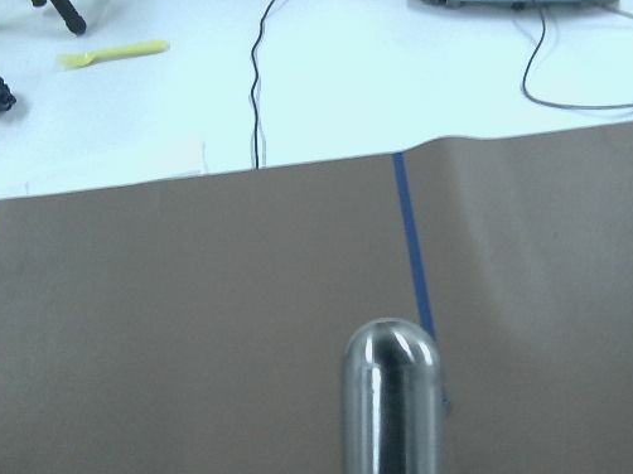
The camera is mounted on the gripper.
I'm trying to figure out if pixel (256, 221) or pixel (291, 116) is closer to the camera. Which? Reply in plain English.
Between pixel (256, 221) and pixel (291, 116), the one that comes first in depth is pixel (256, 221).

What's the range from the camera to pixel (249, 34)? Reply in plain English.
Pixel (249, 34) is at a depth of 111.1 cm.

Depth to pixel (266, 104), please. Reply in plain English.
Pixel (266, 104) lies at roughly 94.9 cm from the camera.

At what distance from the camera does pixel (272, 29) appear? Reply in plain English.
The camera is separated from pixel (272, 29) by 111.1 cm.

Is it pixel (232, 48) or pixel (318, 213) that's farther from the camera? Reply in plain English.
Between pixel (232, 48) and pixel (318, 213), the one lying at greater depth is pixel (232, 48).

